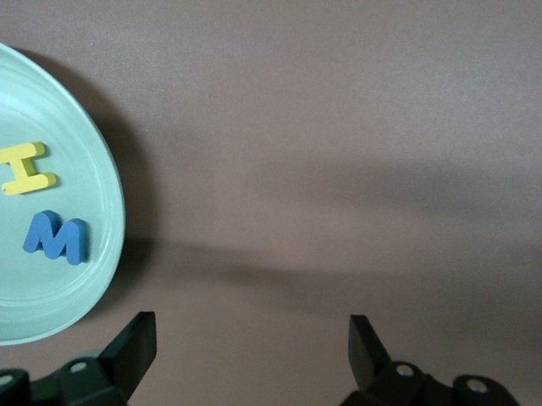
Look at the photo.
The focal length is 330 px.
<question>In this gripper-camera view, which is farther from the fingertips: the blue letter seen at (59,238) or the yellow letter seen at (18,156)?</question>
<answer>yellow letter</answer>
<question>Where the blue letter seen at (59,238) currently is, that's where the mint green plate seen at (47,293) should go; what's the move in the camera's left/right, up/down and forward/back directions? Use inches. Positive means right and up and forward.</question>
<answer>[0.7, 1.6, -0.6]</answer>
